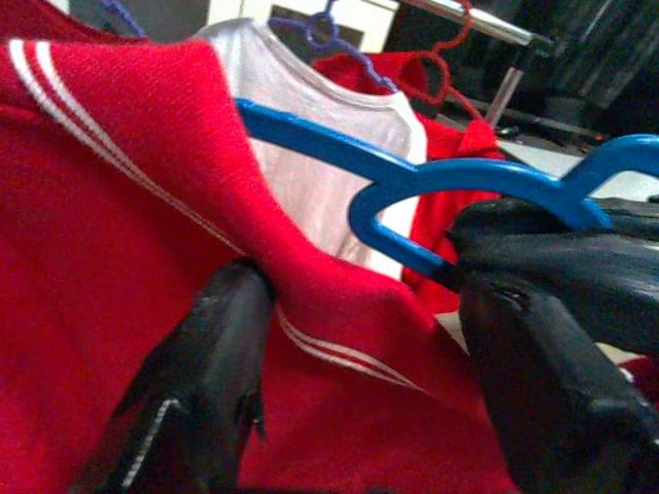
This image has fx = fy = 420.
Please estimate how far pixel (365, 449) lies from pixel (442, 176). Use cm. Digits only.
8.8

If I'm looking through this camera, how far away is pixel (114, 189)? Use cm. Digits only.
10.3

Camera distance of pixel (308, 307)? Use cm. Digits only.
9.5

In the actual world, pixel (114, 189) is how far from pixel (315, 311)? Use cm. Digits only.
5.9

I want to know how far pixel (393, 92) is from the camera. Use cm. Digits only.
54.4

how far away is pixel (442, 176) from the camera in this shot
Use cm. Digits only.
9.8

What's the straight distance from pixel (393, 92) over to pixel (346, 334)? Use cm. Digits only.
50.0

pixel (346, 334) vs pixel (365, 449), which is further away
pixel (365, 449)

